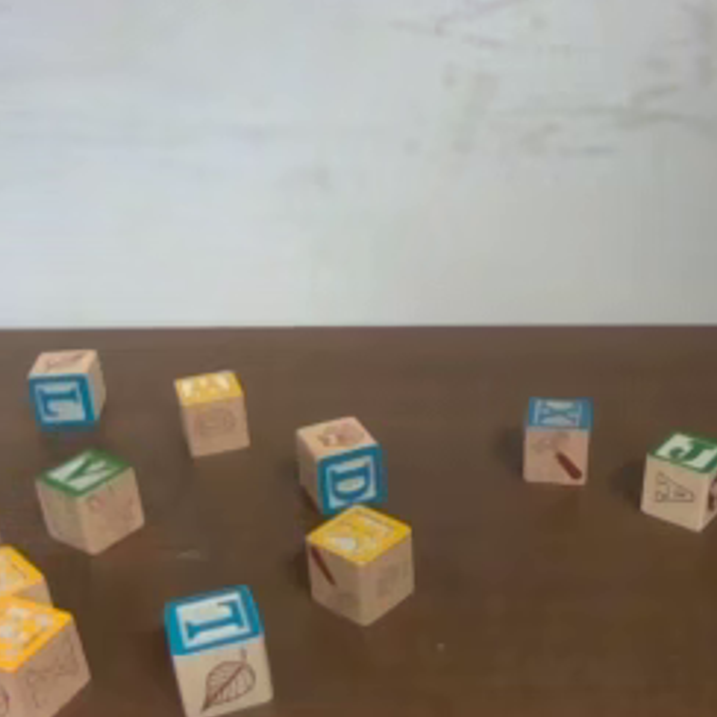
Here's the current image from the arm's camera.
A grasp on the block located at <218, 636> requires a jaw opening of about 29 mm.
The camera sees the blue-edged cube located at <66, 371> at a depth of 496 mm.
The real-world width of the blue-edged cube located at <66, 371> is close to 36 mm.
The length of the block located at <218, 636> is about 41 mm.
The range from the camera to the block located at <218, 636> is 323 mm.
